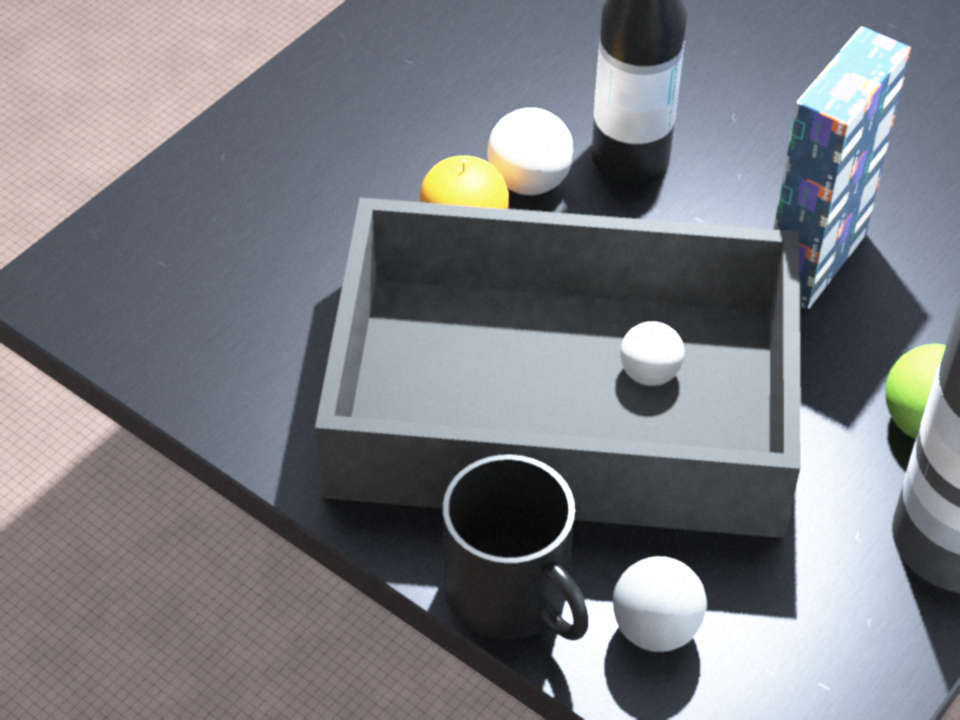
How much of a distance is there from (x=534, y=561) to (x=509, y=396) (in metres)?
0.202

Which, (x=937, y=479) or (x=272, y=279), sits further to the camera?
(x=272, y=279)

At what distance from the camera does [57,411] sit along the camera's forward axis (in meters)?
2.060

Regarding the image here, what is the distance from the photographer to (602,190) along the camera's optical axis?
143.2 centimetres

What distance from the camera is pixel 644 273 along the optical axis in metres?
1.335

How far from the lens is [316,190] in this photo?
1.429m

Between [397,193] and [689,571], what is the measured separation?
0.412 m

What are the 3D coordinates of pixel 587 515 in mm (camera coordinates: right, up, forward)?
(69, -100, 1237)

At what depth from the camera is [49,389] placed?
6.820ft

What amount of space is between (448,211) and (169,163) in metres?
0.254

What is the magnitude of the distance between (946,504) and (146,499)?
1.043 m

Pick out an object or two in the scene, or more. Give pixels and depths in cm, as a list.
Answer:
- ball (531, 151): 138.1 cm
- mug (511, 526): 122.1 cm

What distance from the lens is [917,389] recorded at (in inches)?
49.04

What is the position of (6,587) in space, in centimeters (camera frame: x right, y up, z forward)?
(-47.2, -22.7, 191.8)

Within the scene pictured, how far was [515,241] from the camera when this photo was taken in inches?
52.10

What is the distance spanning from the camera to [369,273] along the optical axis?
1.325 m

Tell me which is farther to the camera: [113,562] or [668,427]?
[113,562]
